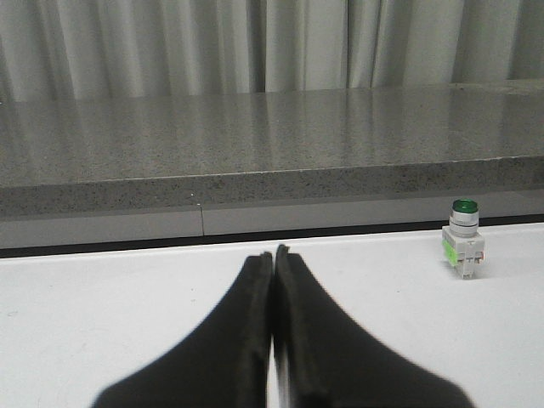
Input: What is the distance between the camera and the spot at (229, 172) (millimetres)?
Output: Its depth is about 507 mm.
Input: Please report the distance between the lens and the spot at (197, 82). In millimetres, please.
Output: The spot at (197, 82) sits about 1060 mm away.
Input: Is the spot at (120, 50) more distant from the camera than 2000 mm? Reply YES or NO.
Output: NO
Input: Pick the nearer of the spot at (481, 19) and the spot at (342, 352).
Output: The spot at (342, 352) is closer.
